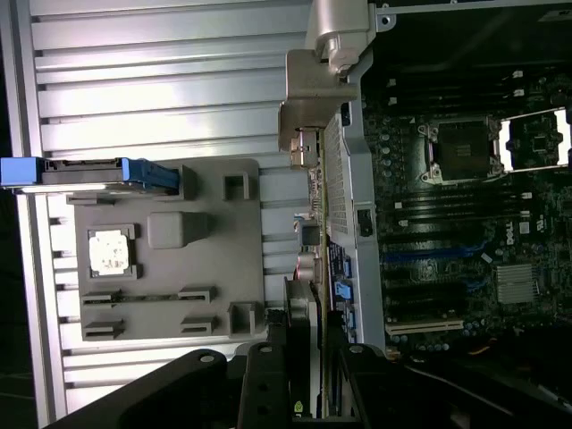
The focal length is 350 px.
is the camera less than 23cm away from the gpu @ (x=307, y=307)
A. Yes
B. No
A. Yes
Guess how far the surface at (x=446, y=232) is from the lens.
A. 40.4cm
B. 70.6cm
A. 40.4cm
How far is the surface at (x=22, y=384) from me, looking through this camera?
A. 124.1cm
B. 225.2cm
A. 124.1cm
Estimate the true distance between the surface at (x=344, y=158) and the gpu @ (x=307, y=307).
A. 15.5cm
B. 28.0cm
A. 15.5cm
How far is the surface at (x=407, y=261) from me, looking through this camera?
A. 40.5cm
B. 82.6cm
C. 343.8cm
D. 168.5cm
A. 40.5cm
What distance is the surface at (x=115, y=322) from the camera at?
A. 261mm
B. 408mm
B. 408mm
